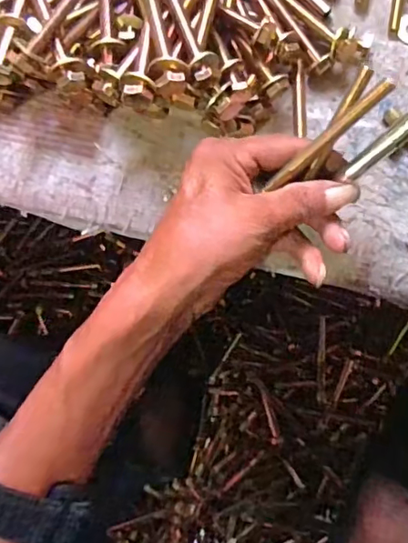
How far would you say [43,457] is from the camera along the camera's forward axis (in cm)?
29.2

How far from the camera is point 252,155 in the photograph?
0.950 ft

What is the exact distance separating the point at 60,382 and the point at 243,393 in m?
0.46

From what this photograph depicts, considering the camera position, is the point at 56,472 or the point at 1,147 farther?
the point at 1,147

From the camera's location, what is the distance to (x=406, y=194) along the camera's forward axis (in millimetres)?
358

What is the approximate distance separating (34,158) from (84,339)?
0.16 meters

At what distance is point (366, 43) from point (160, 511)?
0.68 metres

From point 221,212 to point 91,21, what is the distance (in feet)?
0.58

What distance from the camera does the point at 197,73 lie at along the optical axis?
307 mm

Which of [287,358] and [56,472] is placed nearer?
[56,472]

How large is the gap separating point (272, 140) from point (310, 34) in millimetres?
120

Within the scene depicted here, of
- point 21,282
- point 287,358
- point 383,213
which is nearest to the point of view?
point 383,213

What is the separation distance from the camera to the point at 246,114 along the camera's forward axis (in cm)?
36.3

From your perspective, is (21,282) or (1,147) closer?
(1,147)

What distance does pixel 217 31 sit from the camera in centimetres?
35.7

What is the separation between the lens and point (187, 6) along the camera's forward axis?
32.2 centimetres

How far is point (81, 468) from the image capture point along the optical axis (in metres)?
0.31

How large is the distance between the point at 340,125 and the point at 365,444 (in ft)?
1.73

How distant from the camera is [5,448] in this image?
29.0 cm

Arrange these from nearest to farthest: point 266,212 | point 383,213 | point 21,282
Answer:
point 266,212
point 383,213
point 21,282

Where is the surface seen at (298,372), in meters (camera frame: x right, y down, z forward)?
(0.120, 0.124, 0.682)

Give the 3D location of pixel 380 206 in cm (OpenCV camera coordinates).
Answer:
(12.4, -4.5, 35.8)

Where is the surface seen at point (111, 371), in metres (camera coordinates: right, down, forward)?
(-0.046, 0.049, 0.290)
